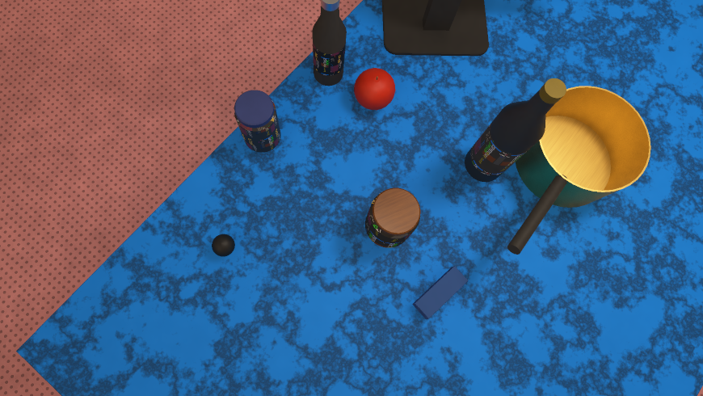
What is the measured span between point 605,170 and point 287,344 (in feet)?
2.273

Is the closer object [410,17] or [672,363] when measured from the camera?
[672,363]

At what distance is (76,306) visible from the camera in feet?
2.717

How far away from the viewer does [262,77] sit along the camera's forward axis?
1.673m

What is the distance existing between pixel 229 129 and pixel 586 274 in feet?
3.834

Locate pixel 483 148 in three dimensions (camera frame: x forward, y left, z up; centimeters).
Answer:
(83.7, -22.8, 8.6)

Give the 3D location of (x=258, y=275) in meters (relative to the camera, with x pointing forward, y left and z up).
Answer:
(0.861, 0.167, -0.139)

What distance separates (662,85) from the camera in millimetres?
1017

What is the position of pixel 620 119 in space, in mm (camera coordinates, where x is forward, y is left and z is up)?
(902, -501, 146)

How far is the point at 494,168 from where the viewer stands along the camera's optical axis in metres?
0.861

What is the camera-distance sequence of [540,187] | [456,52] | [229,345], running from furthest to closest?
1. [456,52]
2. [540,187]
3. [229,345]

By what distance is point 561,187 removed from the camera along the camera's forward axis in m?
0.815

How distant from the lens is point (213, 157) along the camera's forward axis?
0.916 m

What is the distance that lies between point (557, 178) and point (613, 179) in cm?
18.3

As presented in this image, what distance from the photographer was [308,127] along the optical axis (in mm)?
944

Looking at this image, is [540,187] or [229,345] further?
[540,187]

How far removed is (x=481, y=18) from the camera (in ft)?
3.360

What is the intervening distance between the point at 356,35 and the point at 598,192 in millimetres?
557

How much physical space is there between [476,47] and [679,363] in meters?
0.703

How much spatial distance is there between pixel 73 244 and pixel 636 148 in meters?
1.518

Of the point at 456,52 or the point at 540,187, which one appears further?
the point at 456,52

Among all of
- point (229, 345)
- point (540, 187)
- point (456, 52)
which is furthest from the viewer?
point (456, 52)

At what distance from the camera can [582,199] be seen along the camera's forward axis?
0.869 m
